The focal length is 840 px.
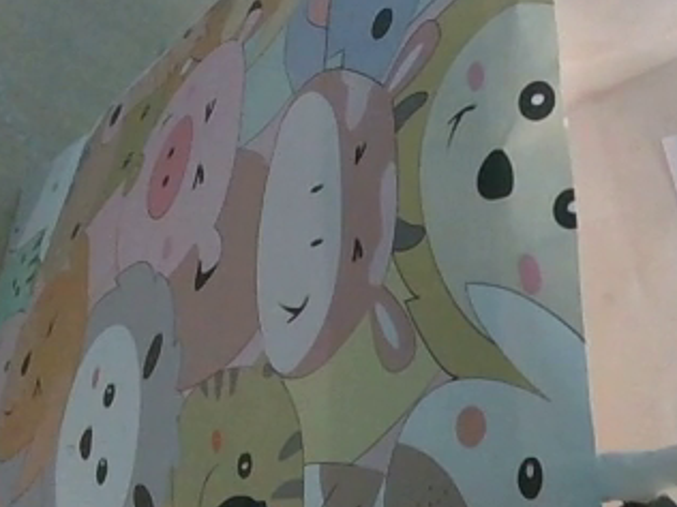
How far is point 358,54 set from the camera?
146 mm

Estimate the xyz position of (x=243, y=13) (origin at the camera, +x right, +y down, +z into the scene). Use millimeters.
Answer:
(-22, -55, 196)

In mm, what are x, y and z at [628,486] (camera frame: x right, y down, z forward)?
(30, 24, 84)

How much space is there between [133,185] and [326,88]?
0.279 ft

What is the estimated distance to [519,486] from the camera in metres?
0.094

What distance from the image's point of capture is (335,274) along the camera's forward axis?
13.4cm

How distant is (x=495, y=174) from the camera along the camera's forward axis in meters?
0.108

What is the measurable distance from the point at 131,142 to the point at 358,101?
11.0cm

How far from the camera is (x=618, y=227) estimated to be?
0.235 metres

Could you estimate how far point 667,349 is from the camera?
0.737ft

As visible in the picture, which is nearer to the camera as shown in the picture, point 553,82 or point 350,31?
point 553,82

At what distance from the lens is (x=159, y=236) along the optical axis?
7.73 inches

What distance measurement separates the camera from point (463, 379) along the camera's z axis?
10.5cm

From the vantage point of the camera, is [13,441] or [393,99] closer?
[393,99]

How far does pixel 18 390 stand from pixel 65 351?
0.036 meters

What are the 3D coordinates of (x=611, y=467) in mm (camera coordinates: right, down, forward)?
(29, 23, 86)

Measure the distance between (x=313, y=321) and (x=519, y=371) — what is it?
4.7 cm

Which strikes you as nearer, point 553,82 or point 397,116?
point 553,82

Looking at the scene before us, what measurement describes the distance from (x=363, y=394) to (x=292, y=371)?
0.066 feet

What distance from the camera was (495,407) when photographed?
0.099m

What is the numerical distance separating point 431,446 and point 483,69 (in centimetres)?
5.2

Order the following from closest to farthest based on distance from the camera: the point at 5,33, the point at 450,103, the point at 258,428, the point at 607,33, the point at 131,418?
the point at 450,103 → the point at 258,428 → the point at 131,418 → the point at 607,33 → the point at 5,33

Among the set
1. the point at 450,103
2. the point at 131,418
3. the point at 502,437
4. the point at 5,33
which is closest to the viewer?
the point at 502,437
